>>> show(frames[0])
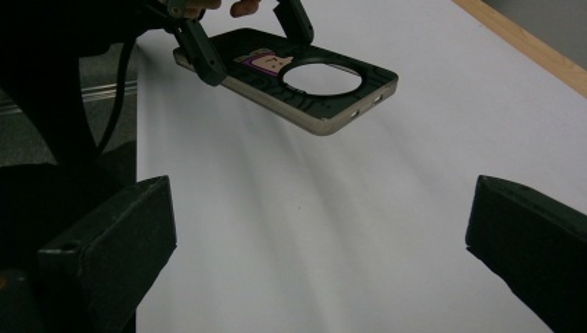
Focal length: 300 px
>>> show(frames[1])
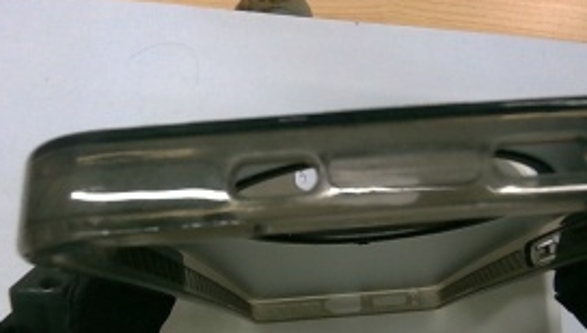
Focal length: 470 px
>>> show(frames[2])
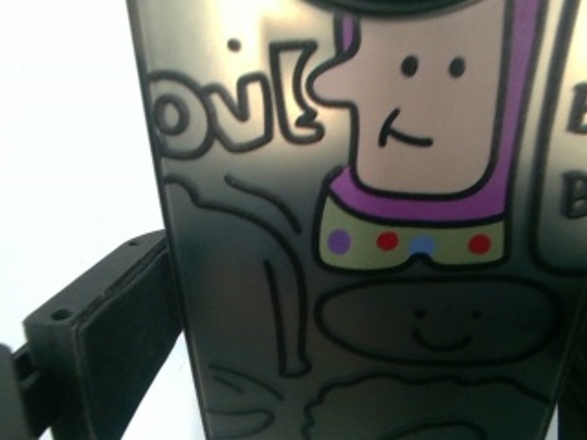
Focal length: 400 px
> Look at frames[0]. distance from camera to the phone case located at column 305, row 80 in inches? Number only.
14.0
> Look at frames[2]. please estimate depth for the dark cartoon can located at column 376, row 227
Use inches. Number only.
2.4
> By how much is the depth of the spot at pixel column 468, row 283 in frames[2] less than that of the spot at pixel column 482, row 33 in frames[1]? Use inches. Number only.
7.6
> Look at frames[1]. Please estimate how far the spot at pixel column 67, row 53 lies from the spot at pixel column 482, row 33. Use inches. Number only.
9.0
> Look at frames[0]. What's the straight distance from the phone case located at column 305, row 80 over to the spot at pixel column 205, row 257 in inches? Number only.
9.0
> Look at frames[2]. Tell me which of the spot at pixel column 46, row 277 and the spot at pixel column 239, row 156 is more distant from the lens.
spot at pixel column 46, row 277
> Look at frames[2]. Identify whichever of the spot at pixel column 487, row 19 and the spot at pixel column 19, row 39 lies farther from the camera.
spot at pixel column 19, row 39
